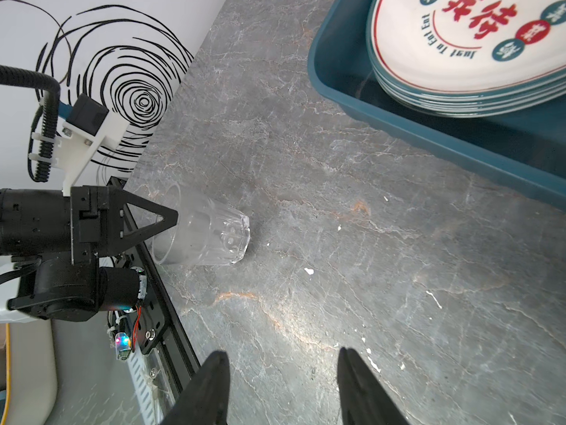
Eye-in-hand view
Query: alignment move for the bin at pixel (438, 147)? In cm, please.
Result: right by 10.6, up by 4.9
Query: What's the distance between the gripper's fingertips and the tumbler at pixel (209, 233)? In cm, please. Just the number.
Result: 21.6
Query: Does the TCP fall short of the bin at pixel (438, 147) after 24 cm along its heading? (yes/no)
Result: No.
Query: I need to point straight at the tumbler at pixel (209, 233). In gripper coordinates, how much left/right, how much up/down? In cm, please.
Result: left by 7.9, down by 6.1
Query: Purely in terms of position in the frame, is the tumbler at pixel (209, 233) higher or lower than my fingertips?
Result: Higher.
